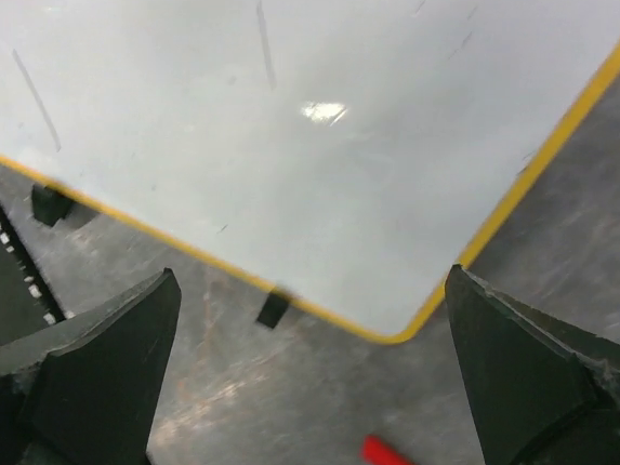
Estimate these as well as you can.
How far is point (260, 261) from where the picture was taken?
26.7cm
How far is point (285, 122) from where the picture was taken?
20.3cm
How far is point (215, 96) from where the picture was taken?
20.8cm
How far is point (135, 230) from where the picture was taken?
30.9cm
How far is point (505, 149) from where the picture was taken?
17.7cm
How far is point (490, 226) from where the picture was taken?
20.2cm
